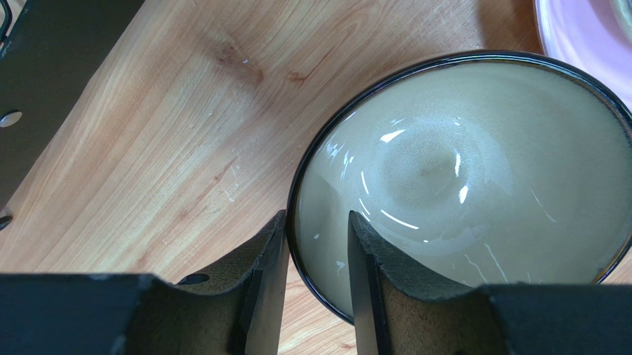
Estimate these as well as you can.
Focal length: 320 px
Operator: What left-right shift would put the TCP in line with the pink plate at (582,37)? Give it in cm. Positive means left.
Robot: -11.6
Operator: How far in front of the tool tip does the pink plate sit along the gripper's axis, ignoring sideways offset? Give it in cm.
Robot: 5.9
